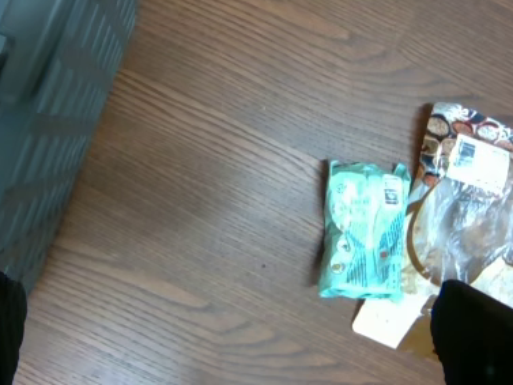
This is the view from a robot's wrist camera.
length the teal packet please 11.5cm
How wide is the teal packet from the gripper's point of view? 7.0cm
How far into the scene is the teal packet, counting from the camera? 38.9cm
